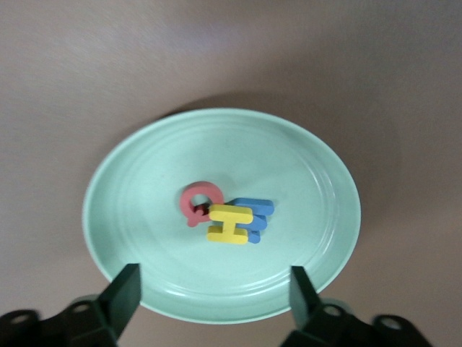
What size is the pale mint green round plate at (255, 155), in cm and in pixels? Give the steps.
Real size ≈ 19.3 cm
Edges: (83, 216), (359, 216)
Apparent size = 359 − 83 = 276 px
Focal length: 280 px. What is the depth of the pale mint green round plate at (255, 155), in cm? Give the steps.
Distance from the camera = focal length × real size / apparent size = 280 × 19.3 / 276 = 19.6 cm
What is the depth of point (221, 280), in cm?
25.6
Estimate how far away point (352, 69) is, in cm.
17.6
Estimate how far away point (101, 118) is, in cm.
18.6
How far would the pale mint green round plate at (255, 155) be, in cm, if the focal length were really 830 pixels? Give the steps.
Distance from the camera = focal length × real size / apparent size = 830 × 19.3 / 276 = 58.0 cm
